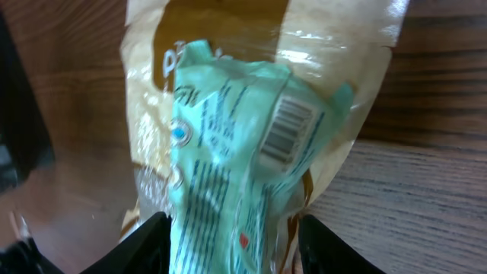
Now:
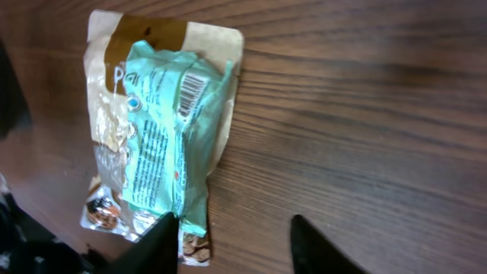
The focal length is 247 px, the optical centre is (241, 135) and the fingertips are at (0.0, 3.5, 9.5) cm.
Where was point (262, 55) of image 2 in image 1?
[451, 23]
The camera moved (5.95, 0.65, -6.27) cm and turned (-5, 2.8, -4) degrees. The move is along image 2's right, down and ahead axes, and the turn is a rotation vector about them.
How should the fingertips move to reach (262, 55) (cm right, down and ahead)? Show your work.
In image 1: (451, 23)
Lens distortion: small
Without the rotation = (451, 23) rotated by (5, -2.8, 4) degrees = (447, 16)
Disparity in x = 447 - 262 = 185 px
Pixels from centre = 447 - 241 = 206 px
Depth = (focal length * move right - pixels from centre * move ahead) / disparity = (247 * 5.95 - 206 * (-6.27)) / 185 = (1469.65 - (-1291.62)) / 185 = 2761.27 / 185 = 14.9 cm
Right of the camera = (x - centre x) * depth / focal length = (262 - 241) * 14.9 / 247 = 1.3 cm
Down from the camera = (y - centre y) * depth / focal length = (55 - 135) * 14.9 / 247 = -4.8 cm
From the fingertips = (right, down, depth) - fingertips = (1.3, -4.8, 14.9) - (0.0, 3.5, 9.5) = (1.3, -8.3, 5.4) cm
Would closing now pinch that exact spot? no
